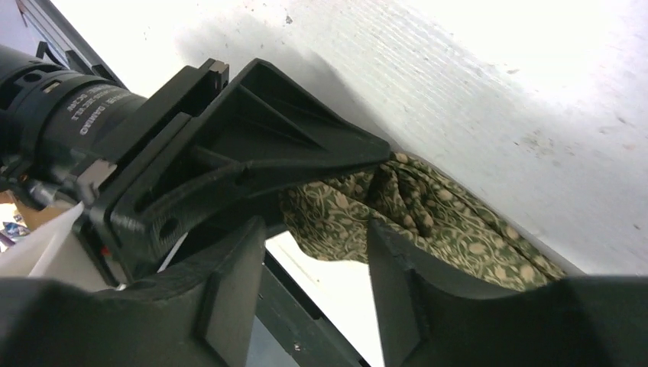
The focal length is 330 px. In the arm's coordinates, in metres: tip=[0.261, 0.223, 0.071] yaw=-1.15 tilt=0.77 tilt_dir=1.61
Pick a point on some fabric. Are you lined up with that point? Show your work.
Fabric: at (403, 194)
Where the gripper would land if lowered straight down: (345, 200)
Error right in the picture: about 0.016 m
Error up in the picture: about -0.006 m
Picture right, in the arm's axes = (cos(yaw), sin(yaw)) = (cos(-1.15), sin(-1.15)) = (0.408, -0.913)
Picture up, in the arm's axes = (-sin(yaw), cos(yaw)) = (0.913, 0.408)
Move = error right * picture right + error up * picture up = 0.016 * (0.408, -0.913) + (-0.006) * (0.913, 0.408) = (0.001, -0.017) m
Goal = tip + move = (0.261, 0.223) + (0.001, -0.017) = (0.262, 0.206) m
Distance to move = sqrt(0.001^2 + (-0.017)^2) = 0.017 m
Lined up (within 0.02 m)? 0.017 < 0.02, so yes
